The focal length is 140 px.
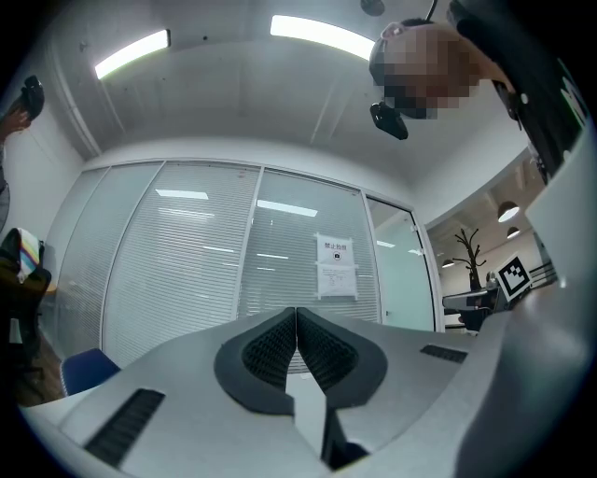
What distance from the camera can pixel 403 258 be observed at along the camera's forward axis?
1.337 metres

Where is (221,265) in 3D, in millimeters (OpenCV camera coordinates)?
(-481, 164, 835)

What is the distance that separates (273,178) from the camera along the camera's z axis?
1.223m

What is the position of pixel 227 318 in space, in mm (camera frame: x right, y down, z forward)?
(-410, 467, 722)

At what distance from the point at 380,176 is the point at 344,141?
78.3 centimetres

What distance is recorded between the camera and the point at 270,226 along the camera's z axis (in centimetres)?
102.7

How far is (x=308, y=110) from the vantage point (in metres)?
1.579

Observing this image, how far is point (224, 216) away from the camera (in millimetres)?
971

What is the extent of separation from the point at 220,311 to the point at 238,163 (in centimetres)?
123.4

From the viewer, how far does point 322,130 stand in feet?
5.770

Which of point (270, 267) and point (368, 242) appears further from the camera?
point (368, 242)

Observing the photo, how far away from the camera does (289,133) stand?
5.242 feet

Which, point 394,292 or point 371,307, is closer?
point 371,307

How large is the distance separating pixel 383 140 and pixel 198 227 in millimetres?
2825

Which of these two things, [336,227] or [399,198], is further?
[399,198]

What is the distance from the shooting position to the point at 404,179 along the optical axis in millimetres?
1908

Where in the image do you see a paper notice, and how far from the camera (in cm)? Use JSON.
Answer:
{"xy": [336, 270], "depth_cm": 100.6}

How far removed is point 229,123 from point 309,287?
2184mm
